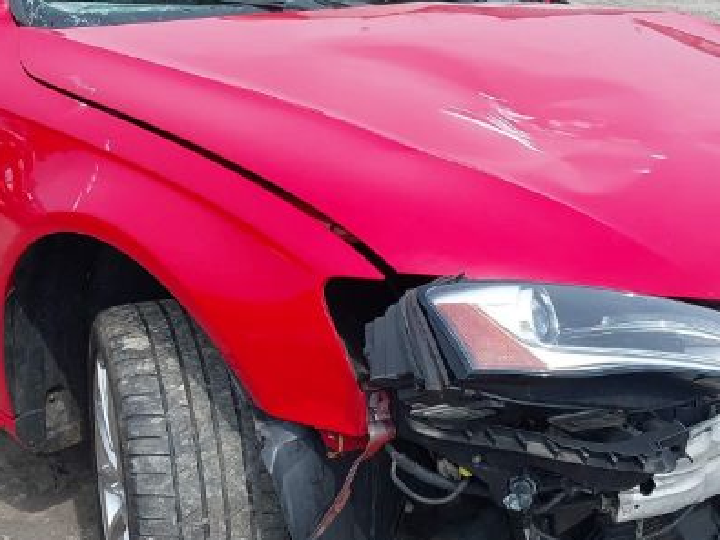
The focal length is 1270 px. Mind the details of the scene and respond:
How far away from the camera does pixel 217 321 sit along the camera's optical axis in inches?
87.5

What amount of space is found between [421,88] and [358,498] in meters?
0.80

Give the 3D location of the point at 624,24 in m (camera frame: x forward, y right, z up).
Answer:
(3.26, 0.68, 0.63)

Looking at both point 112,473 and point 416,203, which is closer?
point 416,203

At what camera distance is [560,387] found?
196cm

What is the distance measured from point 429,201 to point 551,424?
1.38 ft

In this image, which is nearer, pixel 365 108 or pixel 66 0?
pixel 365 108

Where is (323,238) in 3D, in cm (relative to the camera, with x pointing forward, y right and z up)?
(211, -6, 5)

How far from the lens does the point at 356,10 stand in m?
3.15

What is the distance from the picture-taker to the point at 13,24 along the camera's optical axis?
9.21 ft

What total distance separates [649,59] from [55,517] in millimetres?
1863

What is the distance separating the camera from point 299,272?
2.11 m

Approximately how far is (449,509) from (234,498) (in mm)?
407

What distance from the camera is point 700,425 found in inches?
82.6

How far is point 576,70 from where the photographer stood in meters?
2.75

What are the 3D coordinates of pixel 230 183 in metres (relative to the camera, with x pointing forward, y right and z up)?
(2.22, -0.23, 0.15)

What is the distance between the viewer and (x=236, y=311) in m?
2.19

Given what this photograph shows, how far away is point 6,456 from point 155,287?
120cm

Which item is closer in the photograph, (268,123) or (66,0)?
(268,123)

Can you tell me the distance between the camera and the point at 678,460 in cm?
205

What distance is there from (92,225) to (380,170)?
2.02ft
